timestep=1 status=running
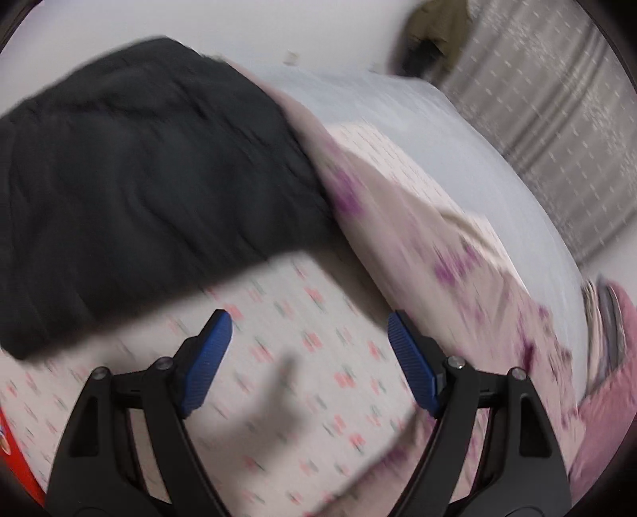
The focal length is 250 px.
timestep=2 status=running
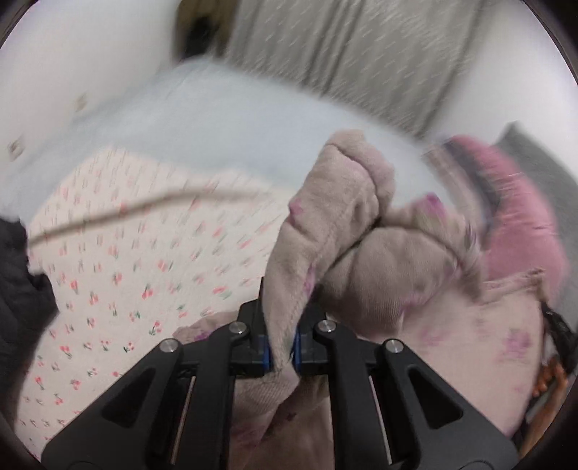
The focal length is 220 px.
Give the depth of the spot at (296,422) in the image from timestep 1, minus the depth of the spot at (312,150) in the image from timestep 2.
-40.4 centimetres.
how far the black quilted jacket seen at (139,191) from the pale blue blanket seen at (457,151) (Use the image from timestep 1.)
About 77.2 centimetres.
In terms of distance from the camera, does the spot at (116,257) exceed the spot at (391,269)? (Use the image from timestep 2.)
Yes.
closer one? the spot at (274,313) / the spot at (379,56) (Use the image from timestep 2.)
The spot at (274,313).
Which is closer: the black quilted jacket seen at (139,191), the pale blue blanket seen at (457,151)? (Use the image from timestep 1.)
The black quilted jacket.
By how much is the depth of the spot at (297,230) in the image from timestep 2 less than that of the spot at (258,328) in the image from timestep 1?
9.8 centimetres.
